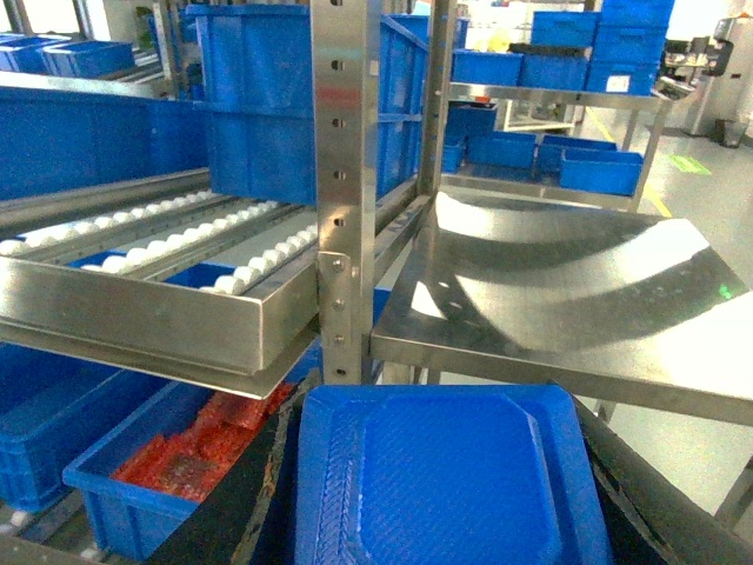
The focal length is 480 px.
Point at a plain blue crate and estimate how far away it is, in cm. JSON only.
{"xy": [500, 450], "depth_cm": 6.9}
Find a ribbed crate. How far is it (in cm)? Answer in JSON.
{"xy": [92, 400], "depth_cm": 90.4}
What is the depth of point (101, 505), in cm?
72.5
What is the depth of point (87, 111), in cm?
80.0
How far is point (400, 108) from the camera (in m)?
1.000
